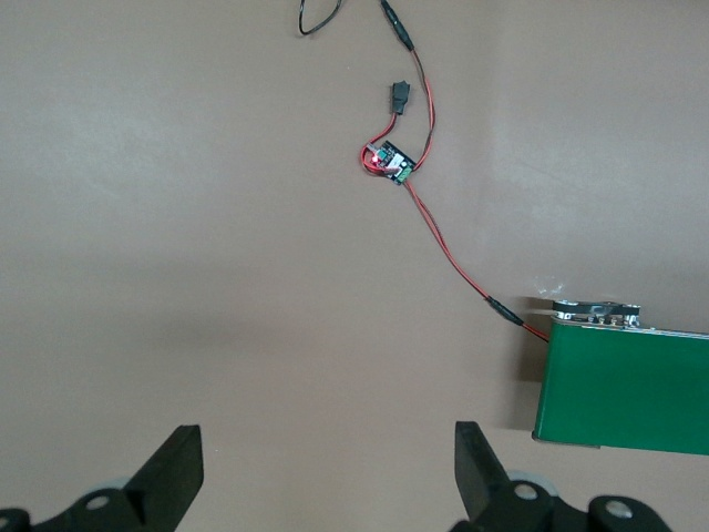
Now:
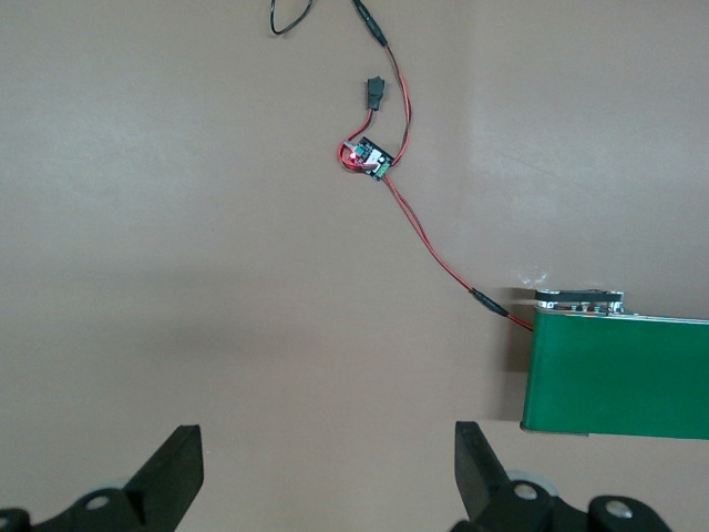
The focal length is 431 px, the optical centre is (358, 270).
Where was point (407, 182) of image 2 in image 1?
[428, 187]
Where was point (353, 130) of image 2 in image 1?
[376, 133]
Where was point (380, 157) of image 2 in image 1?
[402, 162]
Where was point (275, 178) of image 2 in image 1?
[296, 179]
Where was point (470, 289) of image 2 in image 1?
[486, 297]
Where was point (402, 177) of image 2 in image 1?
[423, 183]
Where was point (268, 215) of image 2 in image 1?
[287, 215]
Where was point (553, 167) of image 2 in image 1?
[574, 179]
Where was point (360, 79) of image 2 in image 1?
[385, 82]
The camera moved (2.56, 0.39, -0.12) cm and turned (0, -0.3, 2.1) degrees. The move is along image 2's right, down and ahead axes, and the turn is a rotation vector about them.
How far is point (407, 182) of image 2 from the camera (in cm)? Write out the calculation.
In image 1: (428, 187)
Lens distortion: small
With the camera's turn undone = (428, 187) rotated by (0, 0.3, -2.1) degrees = (427, 184)
Disparity in x = 427 - 407 = 20 px
Pixels from centre = 427 - 358 = 69 px
Depth = (focal length * move right - pixels from centre * move ahead) / disparity = (431 * 2.56 - 69 * (-0.12)) / 20 = (1103.36 - (-8.28)) / 20 = 1111.64 / 20 = 55.6 cm
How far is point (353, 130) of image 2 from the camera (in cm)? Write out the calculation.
In image 1: (376, 133)
Lens distortion: small
With the camera's turn undone = (376, 133) rotated by (0, 0.3, -2.1) degrees = (373, 132)
Disparity in x = 373 - 353 = 20 px
Pixels from centre = 373 - 358 = 15 px
Depth = (focal length * move right - pixels from centre * move ahead) / disparity = (431 * 2.56 - 15 * (-0.12)) / 20 = (1103.36 - (-1.8)) / 20 = 1105.16 / 20 = 55.3 cm
